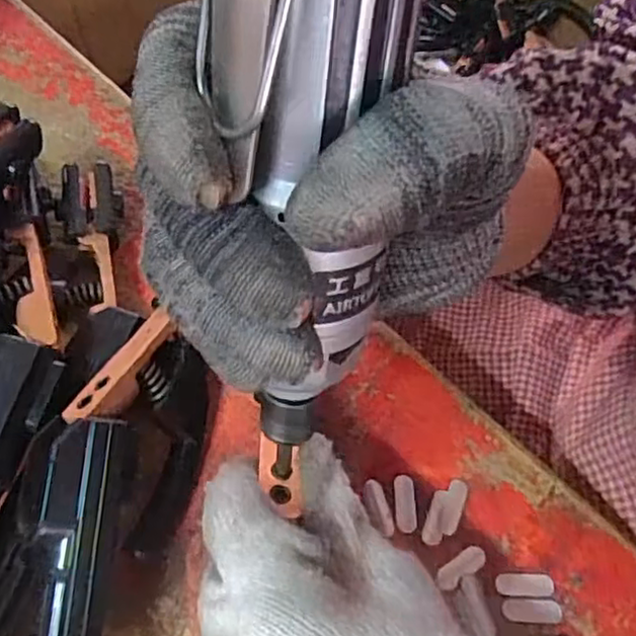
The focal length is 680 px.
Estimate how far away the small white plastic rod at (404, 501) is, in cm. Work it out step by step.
Opposite edges: (402, 475), (407, 535)
Actual span ≈ 2.5 cm
Apparent span = sqrt((407 - 402)^2 + (535 - 475)^2) = 60 px
Depth = focal length * actual span / apparent span = 680 * 2.5 / 60 = 28.3 cm
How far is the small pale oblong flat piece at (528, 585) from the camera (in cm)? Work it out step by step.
Opposite edges: (495, 585), (554, 587)
Actual span ≈ 2.4 cm
Apparent span = sqrt((554 - 495)^2 + (587 - 585)^2) = 59 px
Depth = focal length * actual span / apparent span = 680 * 2.4 / 59 = 27.7 cm
